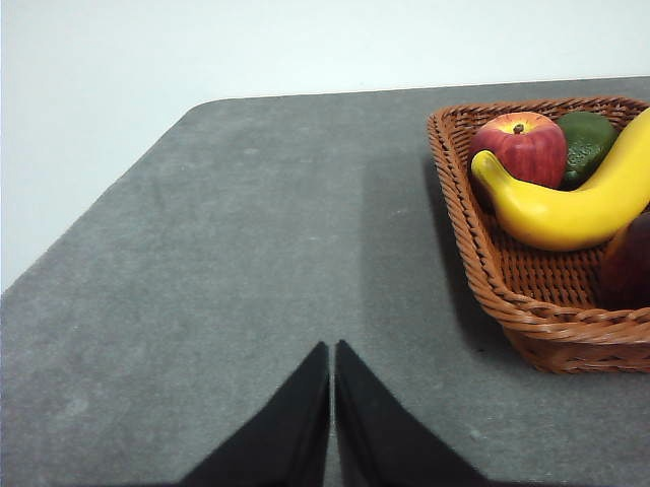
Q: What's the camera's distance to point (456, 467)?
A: 7.0 cm
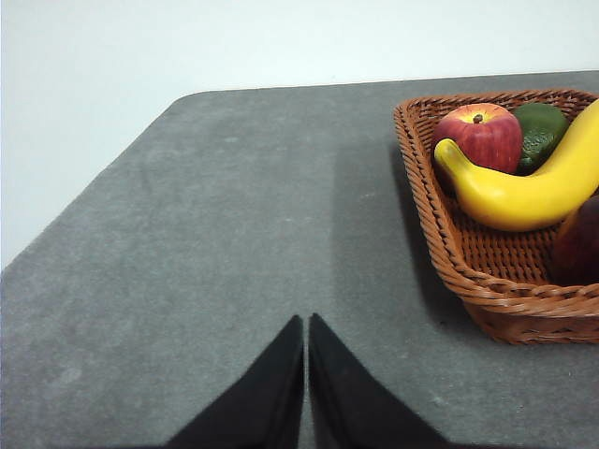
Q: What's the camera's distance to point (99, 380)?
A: 25.0 cm
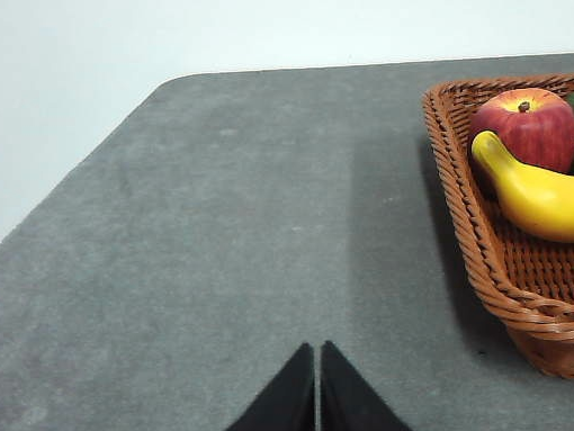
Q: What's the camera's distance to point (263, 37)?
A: 70.0 cm
